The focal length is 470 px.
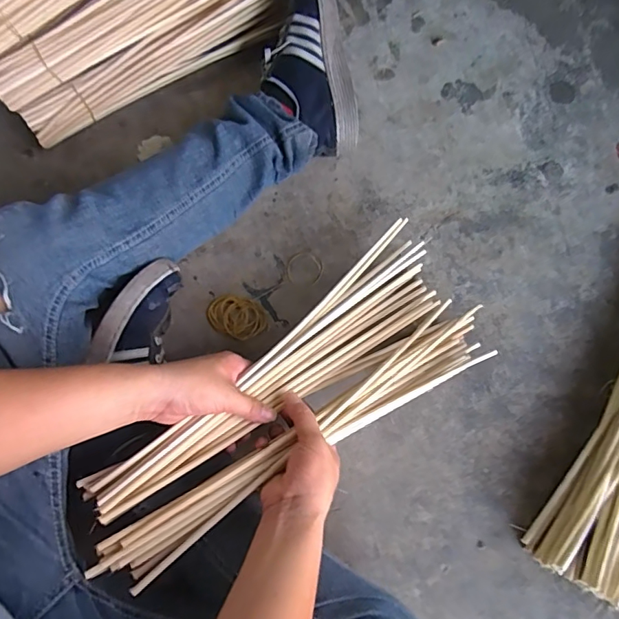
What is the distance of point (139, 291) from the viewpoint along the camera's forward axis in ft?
1.705

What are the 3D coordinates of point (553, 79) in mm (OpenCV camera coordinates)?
(363, -342, 706)

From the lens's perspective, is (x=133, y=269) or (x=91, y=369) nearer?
(x=91, y=369)

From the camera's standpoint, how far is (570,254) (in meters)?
0.636

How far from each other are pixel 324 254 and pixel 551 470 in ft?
1.257

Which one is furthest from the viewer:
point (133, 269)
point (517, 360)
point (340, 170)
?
point (340, 170)

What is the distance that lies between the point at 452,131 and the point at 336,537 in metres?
0.568

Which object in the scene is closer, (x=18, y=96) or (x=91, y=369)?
(x=91, y=369)

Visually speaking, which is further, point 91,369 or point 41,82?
point 41,82

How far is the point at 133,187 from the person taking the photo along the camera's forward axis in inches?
20.92

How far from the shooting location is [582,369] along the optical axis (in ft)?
1.945

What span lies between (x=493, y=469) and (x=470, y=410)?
0.071 metres

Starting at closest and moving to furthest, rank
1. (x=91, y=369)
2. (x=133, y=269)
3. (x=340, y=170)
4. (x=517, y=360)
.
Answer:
(x=91, y=369) → (x=133, y=269) → (x=517, y=360) → (x=340, y=170)

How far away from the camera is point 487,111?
0.695 meters

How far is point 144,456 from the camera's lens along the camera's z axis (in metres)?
0.461

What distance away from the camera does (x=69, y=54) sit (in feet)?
2.079

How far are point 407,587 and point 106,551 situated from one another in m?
0.325

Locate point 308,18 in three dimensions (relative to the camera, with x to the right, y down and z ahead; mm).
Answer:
(-1, -374, 611)

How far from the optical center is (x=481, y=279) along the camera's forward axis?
629 mm

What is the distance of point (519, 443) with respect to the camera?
0.574m

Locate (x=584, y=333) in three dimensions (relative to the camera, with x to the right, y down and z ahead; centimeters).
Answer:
(35.2, 3.1, 60.6)

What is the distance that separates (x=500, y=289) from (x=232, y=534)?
0.441 meters

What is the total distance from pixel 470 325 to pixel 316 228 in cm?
23.9
